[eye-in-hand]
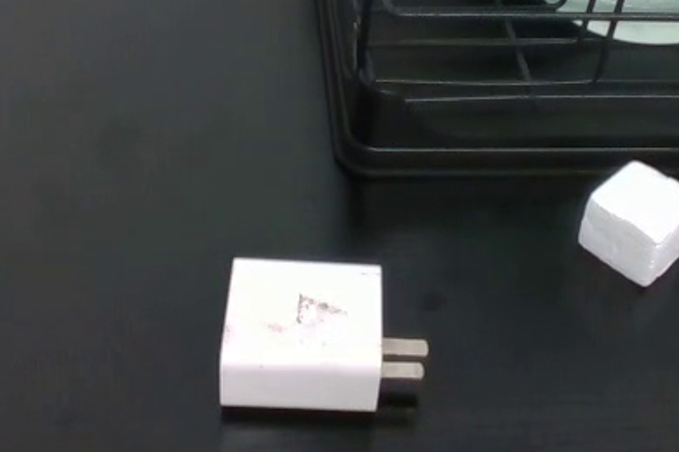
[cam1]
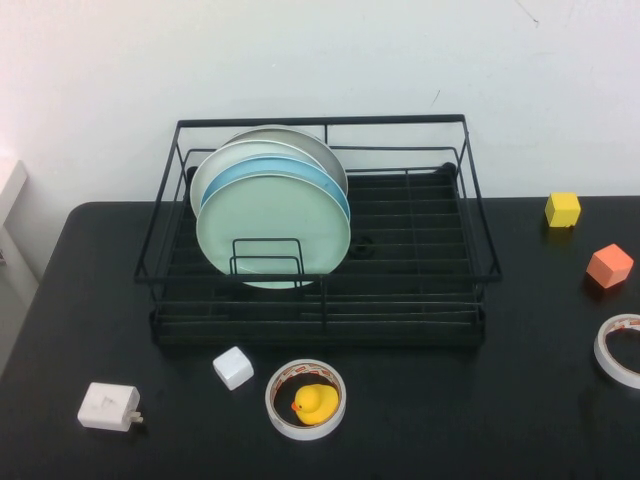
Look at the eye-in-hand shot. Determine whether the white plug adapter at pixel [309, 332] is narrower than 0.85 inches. no
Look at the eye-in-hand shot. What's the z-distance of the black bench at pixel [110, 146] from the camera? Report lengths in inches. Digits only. 17.5
